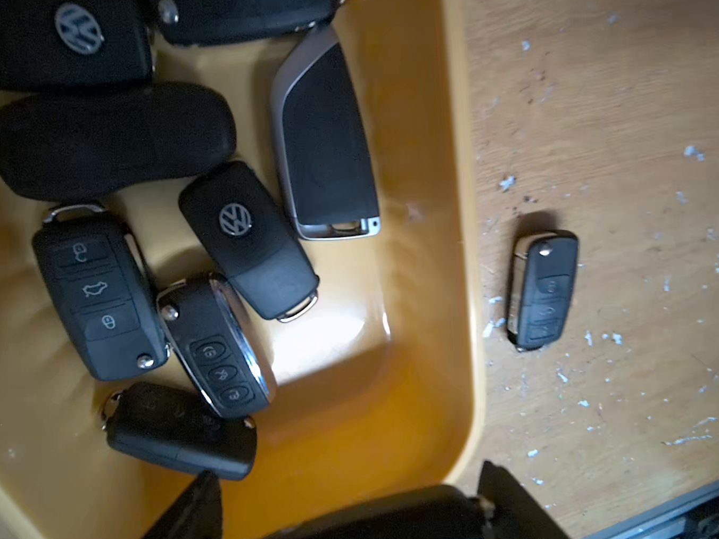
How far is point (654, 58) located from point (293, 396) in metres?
0.252

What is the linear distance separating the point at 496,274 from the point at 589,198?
6.7 centimetres

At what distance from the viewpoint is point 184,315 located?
0.145 meters

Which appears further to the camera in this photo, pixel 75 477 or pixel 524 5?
pixel 524 5

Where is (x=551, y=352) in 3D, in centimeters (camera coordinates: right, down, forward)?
(12.8, 5.3, 24.5)

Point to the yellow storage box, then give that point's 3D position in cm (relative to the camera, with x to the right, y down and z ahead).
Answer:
[457,236], at (3.3, -1.0, 12.3)

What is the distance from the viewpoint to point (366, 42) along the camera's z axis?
14.1cm

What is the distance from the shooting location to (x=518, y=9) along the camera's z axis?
0.548 ft

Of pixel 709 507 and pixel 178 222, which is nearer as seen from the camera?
pixel 178 222

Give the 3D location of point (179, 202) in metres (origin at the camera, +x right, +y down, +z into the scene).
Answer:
(-0.070, -0.024, 0.137)

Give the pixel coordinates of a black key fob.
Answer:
[350,533]

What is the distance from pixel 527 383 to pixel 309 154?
0.206 metres

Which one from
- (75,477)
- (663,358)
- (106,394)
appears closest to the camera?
(75,477)

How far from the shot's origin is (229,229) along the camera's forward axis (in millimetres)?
141

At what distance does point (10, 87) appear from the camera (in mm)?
111

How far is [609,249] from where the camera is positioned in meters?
0.231

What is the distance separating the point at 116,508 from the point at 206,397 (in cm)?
5.0

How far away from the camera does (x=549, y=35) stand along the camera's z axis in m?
0.175

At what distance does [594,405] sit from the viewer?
276 mm
